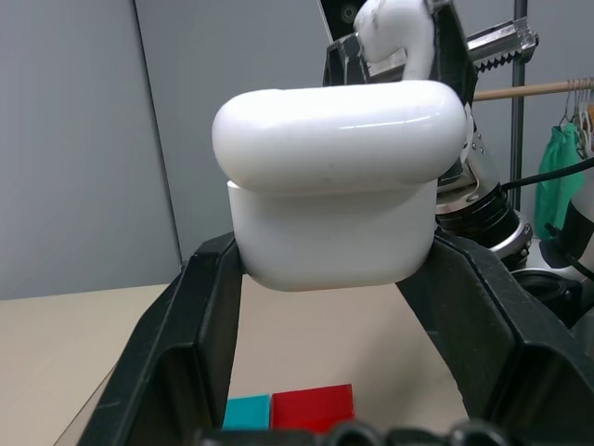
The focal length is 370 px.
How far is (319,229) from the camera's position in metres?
0.08

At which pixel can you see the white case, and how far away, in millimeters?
[337, 190], 75 millimeters

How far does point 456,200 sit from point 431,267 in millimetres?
206

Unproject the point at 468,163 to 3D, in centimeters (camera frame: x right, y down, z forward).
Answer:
(12.4, -4.4, 26.3)

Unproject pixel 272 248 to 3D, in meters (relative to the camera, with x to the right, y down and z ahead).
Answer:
(-0.006, 0.006, 0.086)

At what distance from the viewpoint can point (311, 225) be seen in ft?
0.28

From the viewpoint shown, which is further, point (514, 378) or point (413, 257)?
point (413, 257)

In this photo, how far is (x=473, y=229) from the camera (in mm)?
285

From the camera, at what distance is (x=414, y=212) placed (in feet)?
0.27

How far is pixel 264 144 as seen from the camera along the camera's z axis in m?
0.07

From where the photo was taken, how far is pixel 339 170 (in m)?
0.07

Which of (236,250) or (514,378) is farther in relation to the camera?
(236,250)

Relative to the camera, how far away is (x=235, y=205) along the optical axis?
8.4cm

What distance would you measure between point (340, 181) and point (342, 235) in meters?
0.02

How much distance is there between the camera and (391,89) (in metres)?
0.07

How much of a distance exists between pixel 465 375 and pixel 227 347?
0.05 meters

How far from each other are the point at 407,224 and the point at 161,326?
0.06 meters
